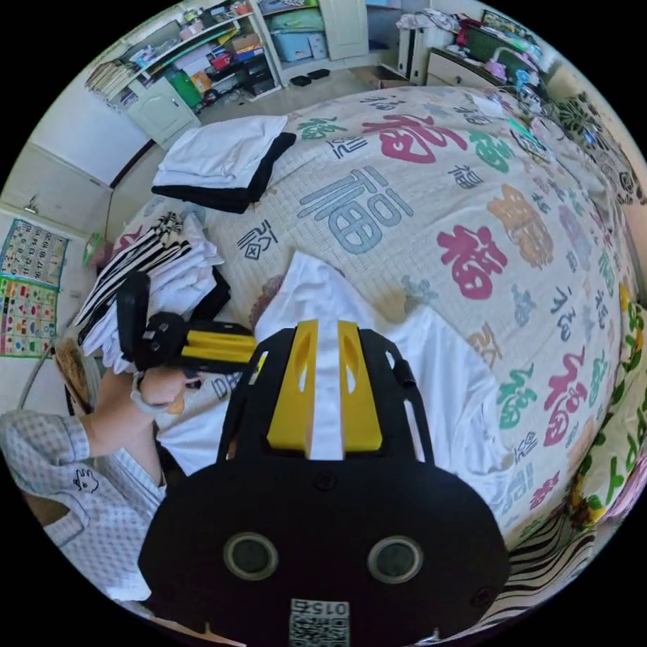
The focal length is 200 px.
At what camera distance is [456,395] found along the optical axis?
0.854ft

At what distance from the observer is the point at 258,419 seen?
6.4 cm

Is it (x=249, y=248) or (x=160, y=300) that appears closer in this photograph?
(x=160, y=300)

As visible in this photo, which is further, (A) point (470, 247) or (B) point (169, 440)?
(B) point (169, 440)

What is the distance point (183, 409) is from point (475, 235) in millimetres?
650

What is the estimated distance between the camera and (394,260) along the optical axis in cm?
29.0

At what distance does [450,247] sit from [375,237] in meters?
0.129

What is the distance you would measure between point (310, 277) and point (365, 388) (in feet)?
0.821

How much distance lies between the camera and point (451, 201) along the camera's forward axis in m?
0.282

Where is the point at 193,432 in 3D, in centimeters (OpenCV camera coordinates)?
(-26.4, 22.0, 31.7)

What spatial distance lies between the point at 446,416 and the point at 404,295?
205 mm

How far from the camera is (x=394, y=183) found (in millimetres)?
298

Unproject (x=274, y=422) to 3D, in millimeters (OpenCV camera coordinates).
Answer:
(-17, 35, 64)

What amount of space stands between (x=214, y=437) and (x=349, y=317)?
1.104 ft

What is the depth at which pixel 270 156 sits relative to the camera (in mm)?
292

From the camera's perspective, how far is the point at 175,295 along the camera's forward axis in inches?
10.38

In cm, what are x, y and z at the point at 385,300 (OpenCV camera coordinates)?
(9.3, -3.4, 28.8)

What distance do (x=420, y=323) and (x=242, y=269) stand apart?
304 millimetres

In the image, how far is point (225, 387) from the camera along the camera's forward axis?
31.4cm

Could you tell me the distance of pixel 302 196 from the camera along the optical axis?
315mm
